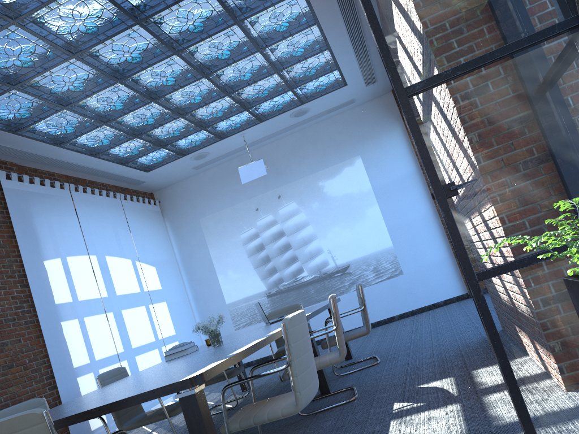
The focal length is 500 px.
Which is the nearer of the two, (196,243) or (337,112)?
(337,112)

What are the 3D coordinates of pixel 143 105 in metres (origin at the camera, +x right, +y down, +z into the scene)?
(-1.91, -1.72, 6.58)

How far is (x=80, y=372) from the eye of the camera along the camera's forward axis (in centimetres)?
659

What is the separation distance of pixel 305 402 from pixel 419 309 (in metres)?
6.35

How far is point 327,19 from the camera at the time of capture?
5.97m

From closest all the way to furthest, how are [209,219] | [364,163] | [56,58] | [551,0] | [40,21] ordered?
[551,0] → [40,21] → [56,58] → [364,163] → [209,219]

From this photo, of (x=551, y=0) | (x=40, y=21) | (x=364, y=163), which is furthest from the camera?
(x=364, y=163)

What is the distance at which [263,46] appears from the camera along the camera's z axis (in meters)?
6.12

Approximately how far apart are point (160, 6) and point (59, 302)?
4056mm

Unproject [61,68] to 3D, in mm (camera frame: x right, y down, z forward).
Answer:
(-2357, -1745, 5190)

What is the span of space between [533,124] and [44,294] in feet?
20.4

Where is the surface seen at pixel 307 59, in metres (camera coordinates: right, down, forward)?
(0.25, -2.44, 6.85)

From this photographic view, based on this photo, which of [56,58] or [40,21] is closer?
[40,21]

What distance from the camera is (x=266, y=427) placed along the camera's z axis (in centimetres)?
448

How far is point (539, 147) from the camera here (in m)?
2.01

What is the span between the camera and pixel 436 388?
3.88m

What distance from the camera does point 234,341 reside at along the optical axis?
470 centimetres

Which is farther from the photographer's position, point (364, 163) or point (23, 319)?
point (364, 163)

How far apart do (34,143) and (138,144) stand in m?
1.59

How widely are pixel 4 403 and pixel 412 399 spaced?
441cm

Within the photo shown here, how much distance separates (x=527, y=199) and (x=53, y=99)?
5.38 meters

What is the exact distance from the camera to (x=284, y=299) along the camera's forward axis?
9.68 metres

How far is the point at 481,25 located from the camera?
2081 millimetres
